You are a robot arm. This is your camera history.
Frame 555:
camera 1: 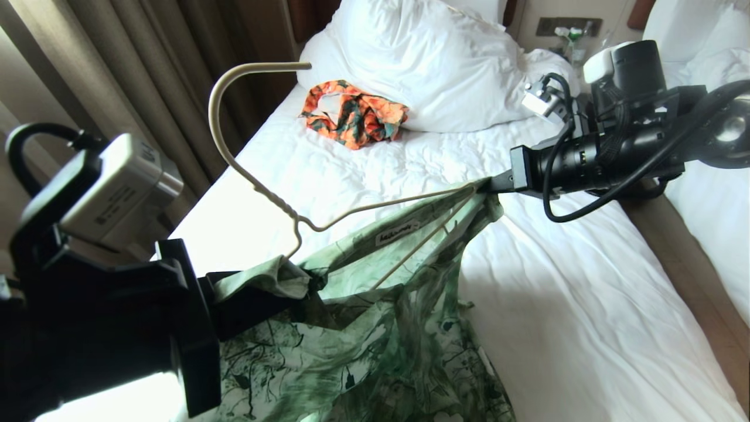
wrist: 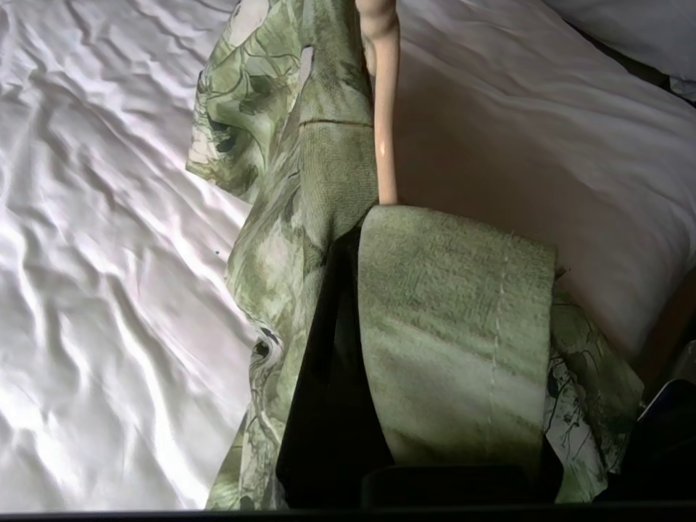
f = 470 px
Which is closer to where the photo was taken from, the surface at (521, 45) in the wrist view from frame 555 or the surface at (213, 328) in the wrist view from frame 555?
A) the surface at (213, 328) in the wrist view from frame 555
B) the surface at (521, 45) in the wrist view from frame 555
A
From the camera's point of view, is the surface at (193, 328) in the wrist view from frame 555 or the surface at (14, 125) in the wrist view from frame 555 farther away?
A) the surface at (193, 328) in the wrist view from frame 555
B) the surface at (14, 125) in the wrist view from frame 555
B
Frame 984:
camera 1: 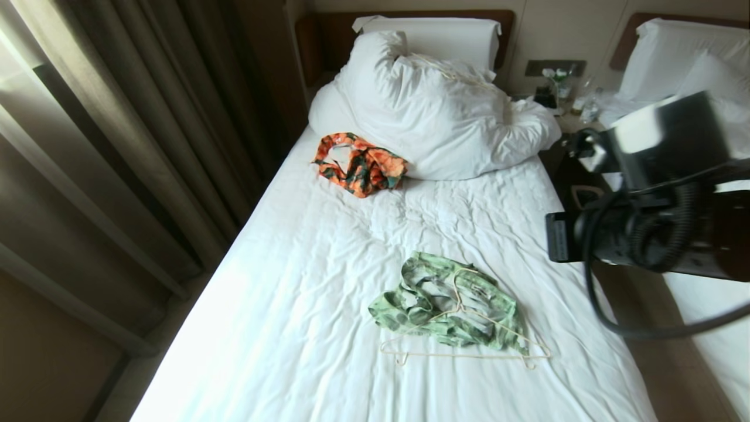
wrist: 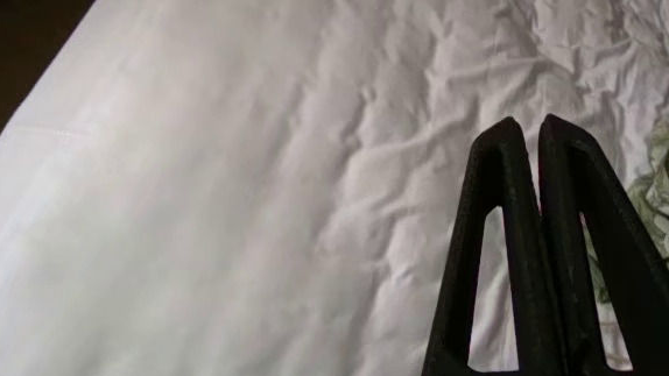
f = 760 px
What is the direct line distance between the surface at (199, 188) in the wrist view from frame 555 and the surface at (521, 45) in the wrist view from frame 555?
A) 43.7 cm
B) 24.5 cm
A
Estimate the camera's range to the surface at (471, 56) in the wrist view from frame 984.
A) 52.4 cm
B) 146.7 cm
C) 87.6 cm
C
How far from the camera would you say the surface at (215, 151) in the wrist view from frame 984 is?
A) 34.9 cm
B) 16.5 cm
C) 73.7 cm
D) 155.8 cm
C
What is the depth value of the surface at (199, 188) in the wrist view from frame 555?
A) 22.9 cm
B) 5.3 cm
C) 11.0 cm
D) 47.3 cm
D
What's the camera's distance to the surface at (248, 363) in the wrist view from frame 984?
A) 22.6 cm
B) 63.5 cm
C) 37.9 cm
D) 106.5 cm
B
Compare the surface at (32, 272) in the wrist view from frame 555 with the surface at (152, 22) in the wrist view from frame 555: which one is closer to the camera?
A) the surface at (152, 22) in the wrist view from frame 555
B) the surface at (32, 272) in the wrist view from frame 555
B
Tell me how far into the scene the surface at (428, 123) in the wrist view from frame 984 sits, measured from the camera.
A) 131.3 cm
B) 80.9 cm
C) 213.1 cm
B
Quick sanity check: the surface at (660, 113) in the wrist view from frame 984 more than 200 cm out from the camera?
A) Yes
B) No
B
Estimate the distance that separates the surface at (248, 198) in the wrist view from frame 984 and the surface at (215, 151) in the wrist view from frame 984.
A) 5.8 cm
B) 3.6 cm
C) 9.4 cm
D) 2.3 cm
A
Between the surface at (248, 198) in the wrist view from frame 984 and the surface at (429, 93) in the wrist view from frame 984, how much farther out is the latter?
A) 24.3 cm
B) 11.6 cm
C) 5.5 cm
B
